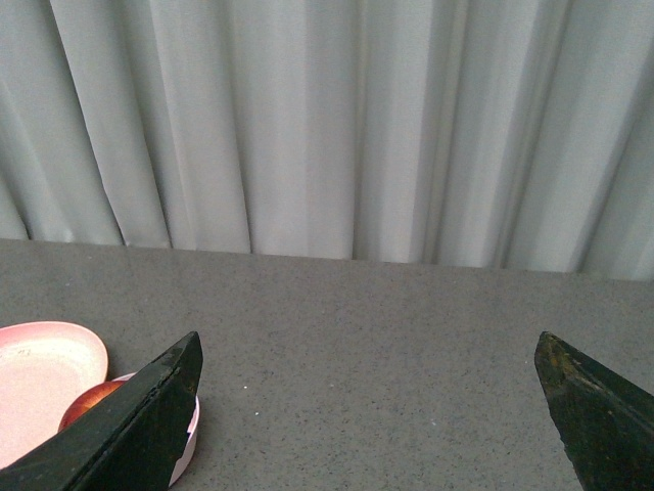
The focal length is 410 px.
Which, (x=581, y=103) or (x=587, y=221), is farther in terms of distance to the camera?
(x=587, y=221)

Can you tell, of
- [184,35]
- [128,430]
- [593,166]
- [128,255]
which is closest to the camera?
[128,430]

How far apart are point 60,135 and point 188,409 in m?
0.67

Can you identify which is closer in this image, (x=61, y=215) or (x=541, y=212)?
(x=541, y=212)

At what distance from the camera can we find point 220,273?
64.1 cm

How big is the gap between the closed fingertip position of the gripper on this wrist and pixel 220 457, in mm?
350

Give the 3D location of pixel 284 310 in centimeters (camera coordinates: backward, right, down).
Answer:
(-56.5, -6.0, 8.3)

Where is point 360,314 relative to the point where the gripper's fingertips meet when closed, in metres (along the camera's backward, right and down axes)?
(-0.456, 0.037, 0.065)

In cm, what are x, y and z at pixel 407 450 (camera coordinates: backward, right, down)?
(-38.9, 7.7, 19.2)

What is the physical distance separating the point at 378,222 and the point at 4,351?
0.53m

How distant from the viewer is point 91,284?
0.62m

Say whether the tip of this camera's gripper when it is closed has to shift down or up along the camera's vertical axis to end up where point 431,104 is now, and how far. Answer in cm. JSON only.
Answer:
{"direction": "up", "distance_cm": 22.6}

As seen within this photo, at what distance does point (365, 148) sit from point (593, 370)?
565 mm

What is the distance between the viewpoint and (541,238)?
2.185ft

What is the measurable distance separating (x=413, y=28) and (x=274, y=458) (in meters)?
0.53

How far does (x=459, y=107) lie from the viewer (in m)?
0.59

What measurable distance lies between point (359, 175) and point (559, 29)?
1.075 ft

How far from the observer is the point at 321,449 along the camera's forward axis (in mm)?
390

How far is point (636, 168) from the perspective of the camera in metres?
0.59

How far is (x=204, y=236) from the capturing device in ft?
2.27

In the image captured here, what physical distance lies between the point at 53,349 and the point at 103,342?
0.178ft

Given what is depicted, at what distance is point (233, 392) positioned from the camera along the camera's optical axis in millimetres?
448

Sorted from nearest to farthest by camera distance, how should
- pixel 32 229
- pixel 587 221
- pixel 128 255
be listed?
pixel 587 221, pixel 128 255, pixel 32 229

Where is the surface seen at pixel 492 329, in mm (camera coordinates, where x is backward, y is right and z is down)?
(-531, 215, 104)

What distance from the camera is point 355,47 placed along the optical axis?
0.54 m

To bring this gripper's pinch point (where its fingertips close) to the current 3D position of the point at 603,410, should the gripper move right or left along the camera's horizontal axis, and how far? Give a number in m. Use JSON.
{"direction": "right", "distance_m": 0.045}

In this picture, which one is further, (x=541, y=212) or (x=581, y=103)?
(x=541, y=212)
